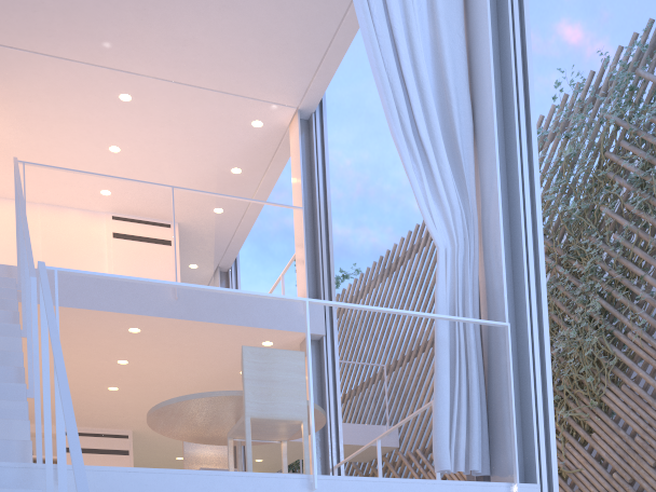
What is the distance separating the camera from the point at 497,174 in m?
3.10

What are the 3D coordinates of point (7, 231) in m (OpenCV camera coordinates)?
(-1.89, -0.05, 5.86)

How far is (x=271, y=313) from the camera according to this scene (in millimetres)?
4711

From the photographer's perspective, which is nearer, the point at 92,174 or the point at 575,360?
the point at 92,174

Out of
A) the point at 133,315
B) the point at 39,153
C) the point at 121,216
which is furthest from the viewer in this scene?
the point at 121,216

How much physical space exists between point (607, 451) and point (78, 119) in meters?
3.26

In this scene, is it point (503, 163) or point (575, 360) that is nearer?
point (503, 163)

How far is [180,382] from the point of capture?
5.35 meters

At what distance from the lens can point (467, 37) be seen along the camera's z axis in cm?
345

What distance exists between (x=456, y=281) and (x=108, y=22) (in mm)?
2363

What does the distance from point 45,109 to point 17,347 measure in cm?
198

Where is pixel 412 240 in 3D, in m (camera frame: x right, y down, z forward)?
(0.64, -0.04, 7.32)

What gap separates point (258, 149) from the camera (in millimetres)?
5565

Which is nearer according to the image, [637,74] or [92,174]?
[92,174]

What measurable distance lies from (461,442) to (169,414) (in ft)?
3.18

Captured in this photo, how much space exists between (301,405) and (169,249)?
3597 millimetres

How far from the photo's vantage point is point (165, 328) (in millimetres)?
4623

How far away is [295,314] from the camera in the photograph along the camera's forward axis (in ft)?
15.6

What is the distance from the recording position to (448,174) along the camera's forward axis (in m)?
3.16

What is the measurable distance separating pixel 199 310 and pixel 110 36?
3.96 feet

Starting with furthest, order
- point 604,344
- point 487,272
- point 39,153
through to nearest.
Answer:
point 39,153 → point 604,344 → point 487,272

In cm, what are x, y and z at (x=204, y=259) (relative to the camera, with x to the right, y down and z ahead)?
(-85, 11, 671)

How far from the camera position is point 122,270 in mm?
5982
